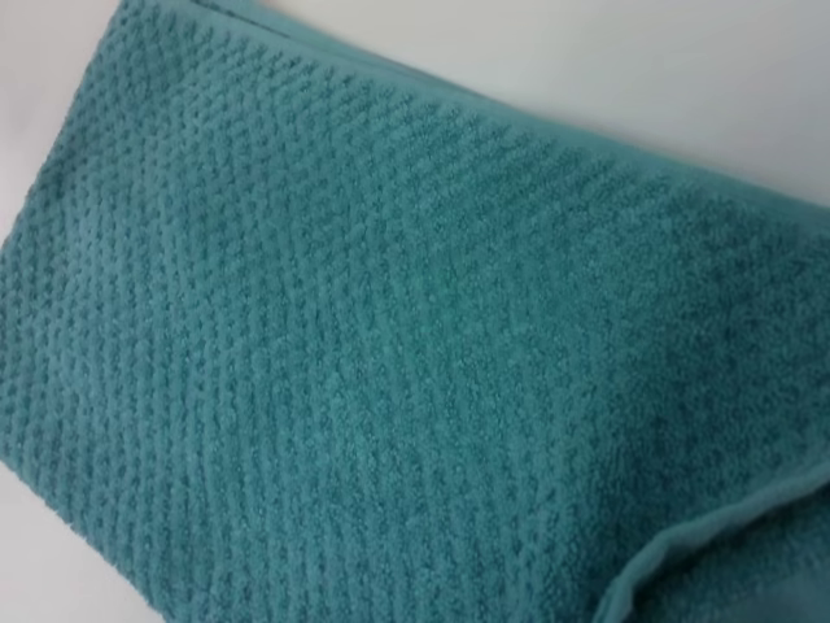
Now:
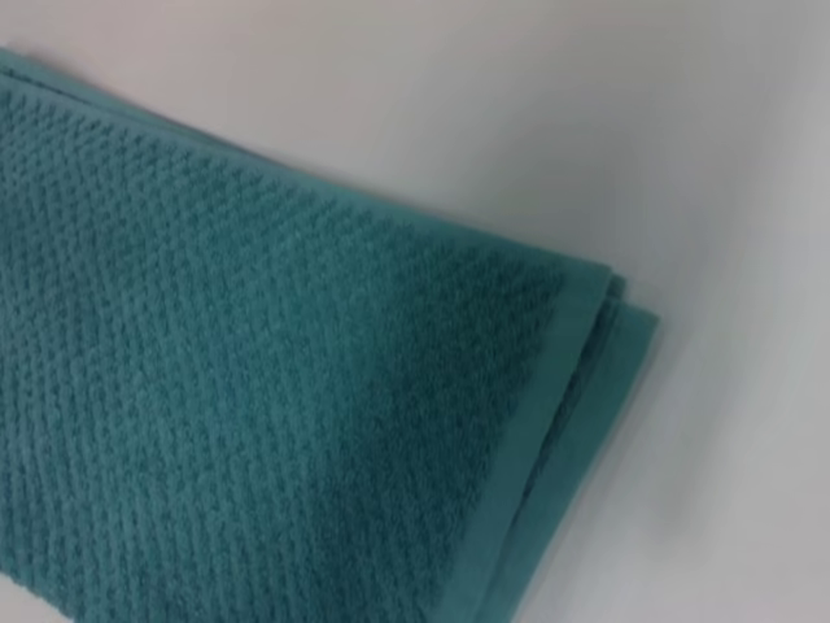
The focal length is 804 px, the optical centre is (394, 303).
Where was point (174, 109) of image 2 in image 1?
[391, 43]
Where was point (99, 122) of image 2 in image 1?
[299, 59]
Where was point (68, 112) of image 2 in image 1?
[262, 46]
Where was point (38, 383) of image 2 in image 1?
[211, 375]
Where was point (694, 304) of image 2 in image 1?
out of view
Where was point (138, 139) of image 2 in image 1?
[347, 79]
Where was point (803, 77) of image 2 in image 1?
out of view
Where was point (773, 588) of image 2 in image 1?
out of view
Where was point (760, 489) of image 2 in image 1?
out of view
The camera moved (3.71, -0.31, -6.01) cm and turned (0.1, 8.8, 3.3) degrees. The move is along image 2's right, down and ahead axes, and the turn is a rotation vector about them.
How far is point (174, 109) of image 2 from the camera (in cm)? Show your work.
Same point in image 1: (391, 43)
Lens distortion: small
Without the rotation = (391, 43) rotated by (-0.1, -8.8, -3.3) degrees = (251, 45)
Disparity in x = 251 - 174 = 77 px
Pixels from centre = 251 - 394 = -143 px
Depth = (focal length * move right - pixels from centre * move ahead) / disparity = (804 * 3.71 - (-143) * (-6.01)) / 77 = (2982.84 - 859.43) / 77 = 2123.41 / 77 = 27.6 cm
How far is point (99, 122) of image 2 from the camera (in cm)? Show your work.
Same point in image 1: (299, 59)
Lens distortion: small
Without the rotation = (299, 59) rotated by (-0.1, -8.8, -3.3) degrees = (156, 62)
Disparity in y = 62 - 122 = -60 px
Pixels from centre = 62 - 303 = -241 px
Depth = (focal length * move down - pixels from centre * move ahead) / disparity = (804 * (-0.31) - (-241) * (-6.01)) / (-60) = (-249.24 - 1448.41) / (-60) = -1697.65 / (-60) = 28.3 cm
